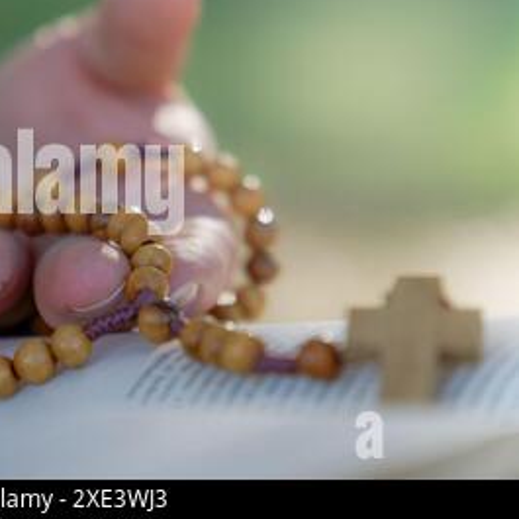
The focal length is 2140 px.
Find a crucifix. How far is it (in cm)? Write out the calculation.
Position in the image: (414, 337)
Edge pixels: (351, 357), (480, 314)
Apparent size = √((480 - 351)² + (357 - 314)²) = 136 px
True size ≈ 2.5 cm
Distance = focal length · true size / apparent size = 2140 · 2.5 / 136 = 39.3 cm
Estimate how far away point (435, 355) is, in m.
0.397
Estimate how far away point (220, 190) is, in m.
0.528
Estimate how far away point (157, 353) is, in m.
0.432
